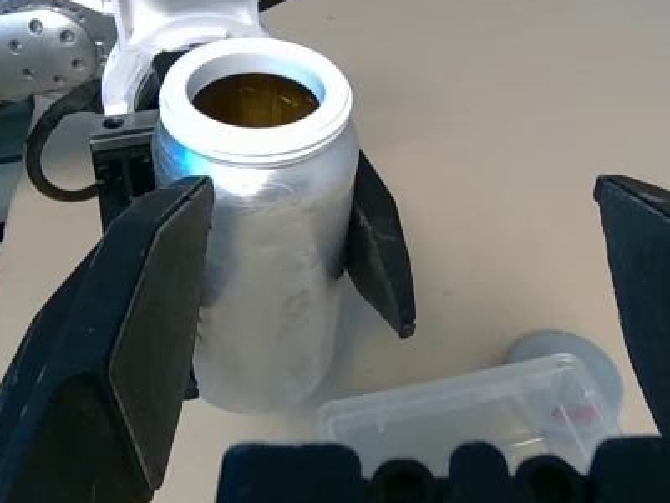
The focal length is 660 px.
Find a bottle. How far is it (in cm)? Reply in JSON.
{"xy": [253, 111], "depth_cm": 18.1}
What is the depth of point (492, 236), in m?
0.364
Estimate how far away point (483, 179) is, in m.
0.404
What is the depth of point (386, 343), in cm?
31.1
